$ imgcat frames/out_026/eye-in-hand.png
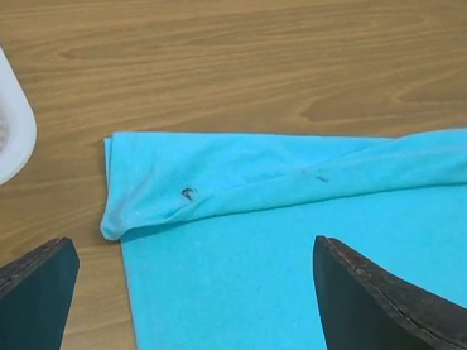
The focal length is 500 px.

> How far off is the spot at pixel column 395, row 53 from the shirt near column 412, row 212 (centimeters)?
The estimated distance from the spot at pixel column 395, row 53 to the shirt near column 412, row 212 is 18.3cm.
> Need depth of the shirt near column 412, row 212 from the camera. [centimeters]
Looking through the camera, the shirt near column 412, row 212 is about 42.6cm away.
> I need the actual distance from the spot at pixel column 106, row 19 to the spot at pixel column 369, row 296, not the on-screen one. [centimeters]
The real-world distance between the spot at pixel column 106, row 19 and the spot at pixel column 369, row 296 is approximately 41.9cm.
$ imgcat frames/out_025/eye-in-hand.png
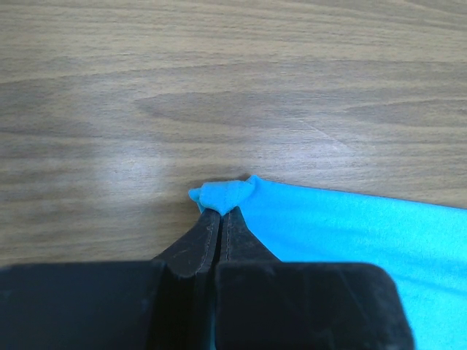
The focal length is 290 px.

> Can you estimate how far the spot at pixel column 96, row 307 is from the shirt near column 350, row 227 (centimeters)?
The distance from the shirt near column 350, row 227 to the spot at pixel column 96, row 307 is 15.6cm.
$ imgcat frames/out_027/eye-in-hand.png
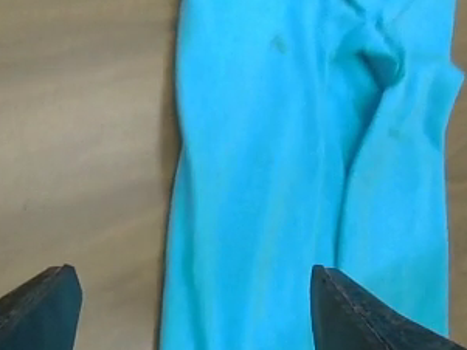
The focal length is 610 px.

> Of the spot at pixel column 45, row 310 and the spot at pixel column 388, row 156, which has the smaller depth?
Comparing how far the spot at pixel column 45, row 310 and the spot at pixel column 388, row 156 are from the camera, the nearer is the spot at pixel column 45, row 310.
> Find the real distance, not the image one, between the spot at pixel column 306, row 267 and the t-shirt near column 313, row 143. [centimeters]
In the real scene, the spot at pixel column 306, row 267 and the t-shirt near column 313, row 143 are separated by 7.2cm, point to point.
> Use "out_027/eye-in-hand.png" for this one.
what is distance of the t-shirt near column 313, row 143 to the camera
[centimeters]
From the lens, the t-shirt near column 313, row 143 is about 35.9cm away.
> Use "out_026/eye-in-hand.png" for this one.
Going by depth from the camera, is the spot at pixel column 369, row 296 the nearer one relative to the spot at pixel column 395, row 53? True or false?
True
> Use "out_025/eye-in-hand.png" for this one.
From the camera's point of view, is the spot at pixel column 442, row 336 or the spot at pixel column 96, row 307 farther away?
Of the spot at pixel column 96, row 307 and the spot at pixel column 442, row 336, the one with the larger depth is the spot at pixel column 442, row 336.
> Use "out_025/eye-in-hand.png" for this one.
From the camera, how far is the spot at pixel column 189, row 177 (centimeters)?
Along the camera's viewing axis, the spot at pixel column 189, row 177 is 15.0cm out.
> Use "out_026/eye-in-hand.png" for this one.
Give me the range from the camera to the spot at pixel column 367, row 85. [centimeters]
The camera sees the spot at pixel column 367, row 85 at a depth of 49.0cm.
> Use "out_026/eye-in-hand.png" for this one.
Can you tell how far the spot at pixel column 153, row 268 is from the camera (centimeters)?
The range from the camera to the spot at pixel column 153, row 268 is 35.3cm.
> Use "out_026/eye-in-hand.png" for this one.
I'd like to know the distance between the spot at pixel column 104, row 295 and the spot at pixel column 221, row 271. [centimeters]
The vector from the spot at pixel column 104, row 295 to the spot at pixel column 221, row 271 has a length of 8.6cm.
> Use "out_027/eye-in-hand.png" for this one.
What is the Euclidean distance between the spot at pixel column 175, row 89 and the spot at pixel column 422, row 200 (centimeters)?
The Euclidean distance from the spot at pixel column 175, row 89 to the spot at pixel column 422, row 200 measures 19.7cm.
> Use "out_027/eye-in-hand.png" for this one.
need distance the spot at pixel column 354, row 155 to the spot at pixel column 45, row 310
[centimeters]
The vector from the spot at pixel column 354, row 155 to the spot at pixel column 45, row 310 has a length of 28.4cm.
